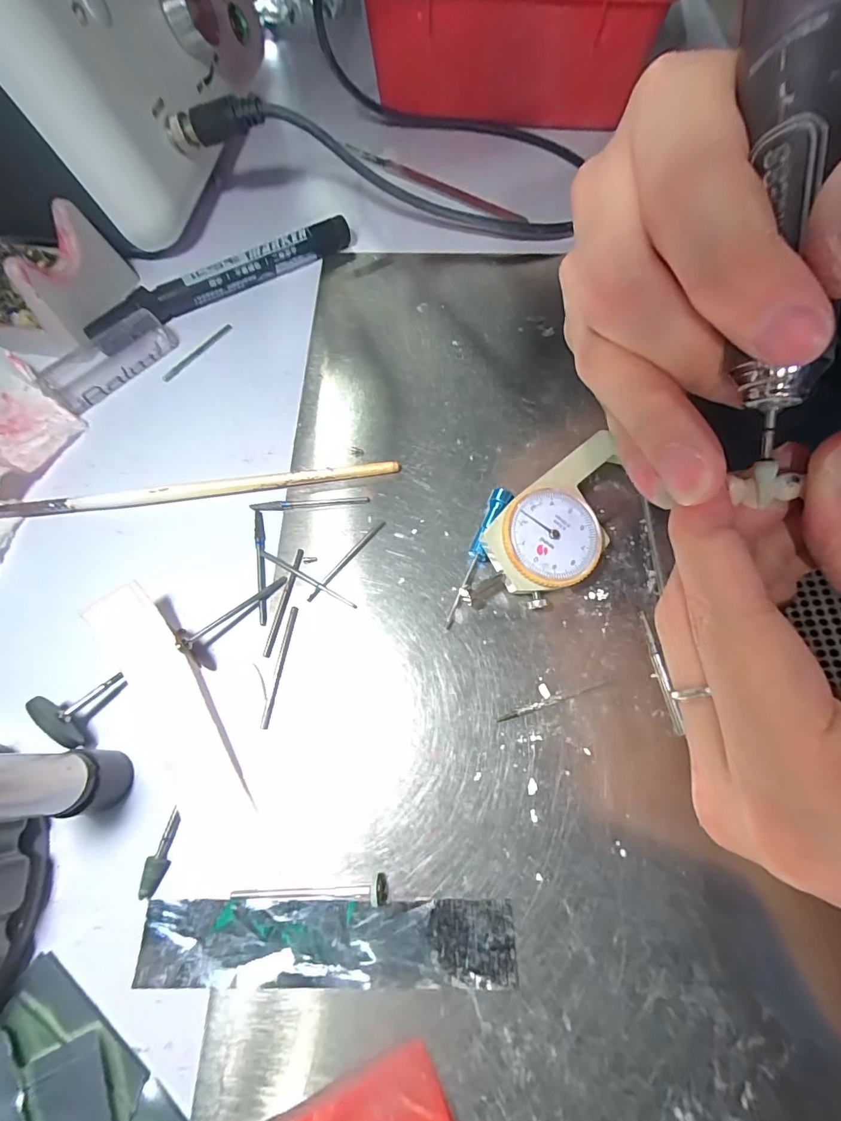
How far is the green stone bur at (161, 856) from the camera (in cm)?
14.3
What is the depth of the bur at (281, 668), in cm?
16.6
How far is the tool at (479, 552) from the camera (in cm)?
17.7
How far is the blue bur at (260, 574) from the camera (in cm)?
18.1
